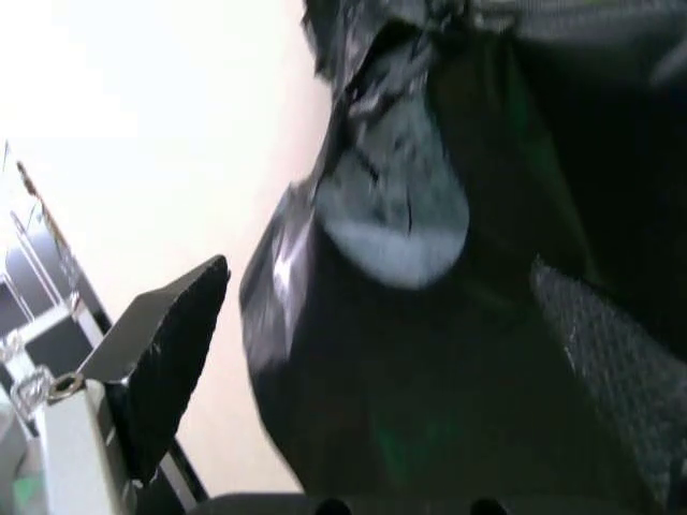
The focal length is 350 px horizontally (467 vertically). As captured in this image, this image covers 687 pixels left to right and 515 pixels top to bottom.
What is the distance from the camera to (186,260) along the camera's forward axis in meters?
0.415

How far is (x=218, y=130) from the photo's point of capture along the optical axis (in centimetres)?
31.6

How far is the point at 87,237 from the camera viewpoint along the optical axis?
0.554 meters

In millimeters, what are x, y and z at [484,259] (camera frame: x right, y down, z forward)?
(69, 0, 164)

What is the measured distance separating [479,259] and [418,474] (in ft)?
0.317

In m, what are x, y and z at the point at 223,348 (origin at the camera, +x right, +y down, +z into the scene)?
(-0.145, 0.084, 0.436)

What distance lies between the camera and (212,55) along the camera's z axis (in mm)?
291

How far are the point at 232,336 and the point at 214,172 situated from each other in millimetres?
154

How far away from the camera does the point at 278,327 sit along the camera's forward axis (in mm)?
217

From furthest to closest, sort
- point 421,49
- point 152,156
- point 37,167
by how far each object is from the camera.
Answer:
point 37,167 > point 152,156 > point 421,49

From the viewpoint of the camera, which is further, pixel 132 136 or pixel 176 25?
pixel 132 136

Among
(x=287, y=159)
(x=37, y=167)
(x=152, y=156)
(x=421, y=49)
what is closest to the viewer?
(x=421, y=49)

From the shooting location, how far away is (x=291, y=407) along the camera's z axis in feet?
0.733

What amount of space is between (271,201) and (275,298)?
0.355 ft

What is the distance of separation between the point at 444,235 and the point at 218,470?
1.805 feet

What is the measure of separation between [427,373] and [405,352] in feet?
0.047

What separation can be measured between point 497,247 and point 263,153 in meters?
0.202

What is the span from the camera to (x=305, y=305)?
0.204m

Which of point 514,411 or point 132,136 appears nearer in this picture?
point 514,411

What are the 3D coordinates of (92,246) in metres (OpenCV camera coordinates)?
(-0.396, -0.015, 0.554)

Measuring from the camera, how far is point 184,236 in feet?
1.317

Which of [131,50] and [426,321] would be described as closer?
[426,321]

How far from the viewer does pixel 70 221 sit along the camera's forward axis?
1.864ft
